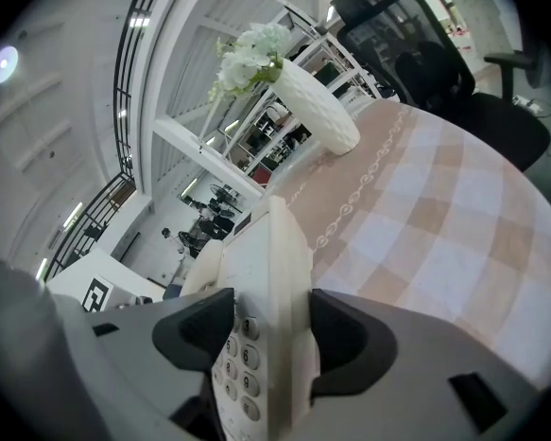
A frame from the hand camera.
Question: Estimate the distance from the camera to point (273, 167). [feet] Just the number.
Answer: 8.6

Question: Point (355, 255) is how far from the camera? [feet] Just the number.
Answer: 0.4

Question: Compute the depth of point (151, 291) in camera coordinates. [feet] Just the number.
Answer: 4.6

Question: In three-dimensional space, how far apart are point (355, 255) and point (151, 184)? [feet] Just the number.
Answer: 12.8

